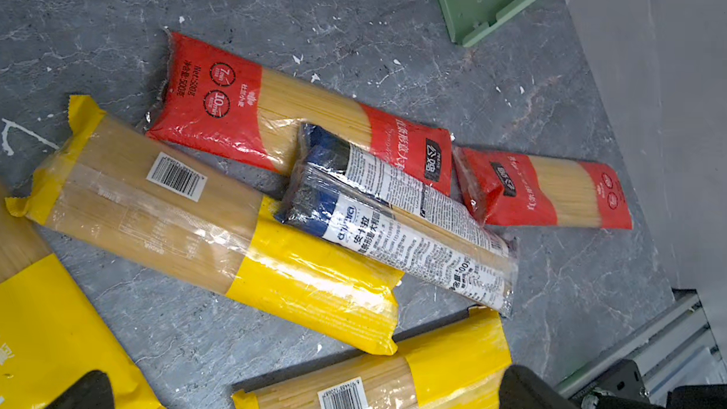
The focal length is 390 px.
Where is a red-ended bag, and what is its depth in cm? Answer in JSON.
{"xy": [235, 112], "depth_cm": 32.0}
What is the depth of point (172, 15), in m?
0.348
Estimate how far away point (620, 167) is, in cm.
59.1
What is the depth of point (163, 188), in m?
0.279
